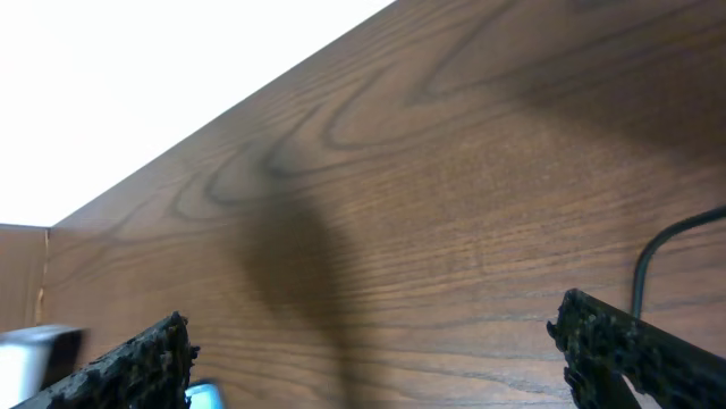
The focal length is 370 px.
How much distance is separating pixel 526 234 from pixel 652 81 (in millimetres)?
123

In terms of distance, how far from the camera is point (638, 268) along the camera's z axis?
0.720ft

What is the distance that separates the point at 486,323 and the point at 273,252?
229mm

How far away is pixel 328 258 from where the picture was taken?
35.4 cm

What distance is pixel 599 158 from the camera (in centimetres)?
24.0

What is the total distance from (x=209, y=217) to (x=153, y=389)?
42.2 cm

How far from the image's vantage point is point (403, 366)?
0.965 ft

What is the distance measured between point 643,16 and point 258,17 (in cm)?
31.0

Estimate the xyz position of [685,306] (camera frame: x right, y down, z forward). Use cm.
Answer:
(18.3, 5.8, 20.5)

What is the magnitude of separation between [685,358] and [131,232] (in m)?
0.678

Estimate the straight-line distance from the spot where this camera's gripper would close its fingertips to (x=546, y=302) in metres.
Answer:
0.197

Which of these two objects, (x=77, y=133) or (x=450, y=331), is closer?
(x=450, y=331)

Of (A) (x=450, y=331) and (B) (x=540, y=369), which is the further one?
(A) (x=450, y=331)

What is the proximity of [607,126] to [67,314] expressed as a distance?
0.879 m

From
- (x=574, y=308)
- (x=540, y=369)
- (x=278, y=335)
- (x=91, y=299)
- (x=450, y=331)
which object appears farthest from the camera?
(x=91, y=299)

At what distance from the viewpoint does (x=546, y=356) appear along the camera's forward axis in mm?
239

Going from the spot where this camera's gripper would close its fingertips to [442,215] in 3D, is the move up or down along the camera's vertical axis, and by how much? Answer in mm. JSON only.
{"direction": "up", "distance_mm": 25}

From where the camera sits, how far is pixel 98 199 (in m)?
0.687

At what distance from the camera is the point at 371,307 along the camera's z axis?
0.319 meters

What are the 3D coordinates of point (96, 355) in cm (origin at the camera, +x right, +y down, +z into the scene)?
(-42.7, 24.7, 59.3)

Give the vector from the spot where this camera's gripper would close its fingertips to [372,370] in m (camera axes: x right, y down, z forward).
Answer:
(0.011, 0.106, 0.214)

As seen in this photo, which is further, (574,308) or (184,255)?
(184,255)

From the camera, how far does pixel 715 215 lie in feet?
0.670

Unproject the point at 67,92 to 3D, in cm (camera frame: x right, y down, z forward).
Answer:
(-33.1, -12.5, 41.3)

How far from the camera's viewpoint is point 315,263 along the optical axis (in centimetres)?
36.2

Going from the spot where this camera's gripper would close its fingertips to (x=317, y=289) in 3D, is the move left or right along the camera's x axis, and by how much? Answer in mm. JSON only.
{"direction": "left", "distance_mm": 41}

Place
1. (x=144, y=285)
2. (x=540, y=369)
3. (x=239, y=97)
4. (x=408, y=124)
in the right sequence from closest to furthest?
(x=540, y=369) < (x=408, y=124) < (x=239, y=97) < (x=144, y=285)
